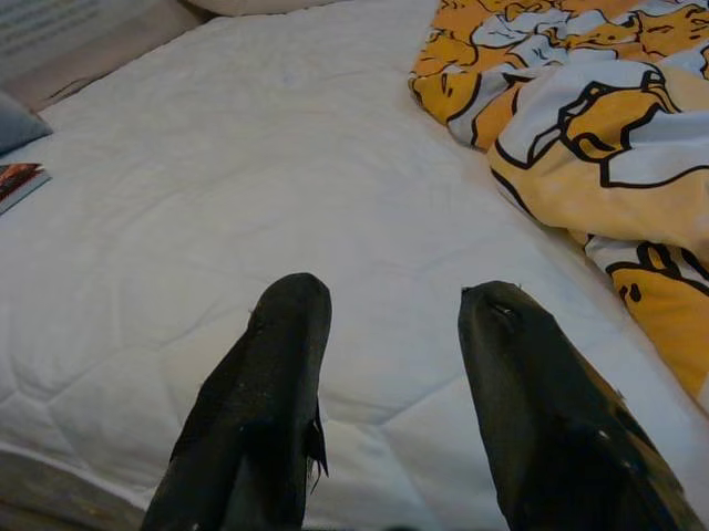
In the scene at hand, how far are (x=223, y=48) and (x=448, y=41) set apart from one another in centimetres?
54.6

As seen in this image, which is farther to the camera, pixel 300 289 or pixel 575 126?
pixel 575 126

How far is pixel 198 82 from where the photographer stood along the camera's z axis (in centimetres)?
85.8

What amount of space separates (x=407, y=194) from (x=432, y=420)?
235 mm

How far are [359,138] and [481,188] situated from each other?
0.624 ft

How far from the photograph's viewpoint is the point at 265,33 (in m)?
1.043

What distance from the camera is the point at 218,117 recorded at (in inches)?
27.49

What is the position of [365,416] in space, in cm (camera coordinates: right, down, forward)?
(0.6, 10.1, 30.2)

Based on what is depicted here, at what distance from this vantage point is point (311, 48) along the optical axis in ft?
2.928

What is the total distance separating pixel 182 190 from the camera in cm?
54.1

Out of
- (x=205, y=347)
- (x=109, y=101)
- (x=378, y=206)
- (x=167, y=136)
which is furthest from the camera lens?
(x=109, y=101)

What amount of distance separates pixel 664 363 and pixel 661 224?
89 mm

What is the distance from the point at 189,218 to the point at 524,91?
0.370 m

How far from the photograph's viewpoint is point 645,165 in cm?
32.6

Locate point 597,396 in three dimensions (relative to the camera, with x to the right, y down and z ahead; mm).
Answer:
(35, 19, 64)

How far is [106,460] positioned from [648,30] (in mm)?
846

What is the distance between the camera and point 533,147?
1.285ft

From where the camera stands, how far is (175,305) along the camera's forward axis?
0.400m

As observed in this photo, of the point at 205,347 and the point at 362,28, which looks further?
the point at 362,28

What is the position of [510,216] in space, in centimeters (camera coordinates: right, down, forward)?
(13.5, -4.4, 39.2)

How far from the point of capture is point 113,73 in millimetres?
1030

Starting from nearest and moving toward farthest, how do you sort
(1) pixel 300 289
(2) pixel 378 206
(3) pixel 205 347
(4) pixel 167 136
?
(1) pixel 300 289
(3) pixel 205 347
(2) pixel 378 206
(4) pixel 167 136

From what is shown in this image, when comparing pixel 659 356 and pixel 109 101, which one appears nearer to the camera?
pixel 659 356
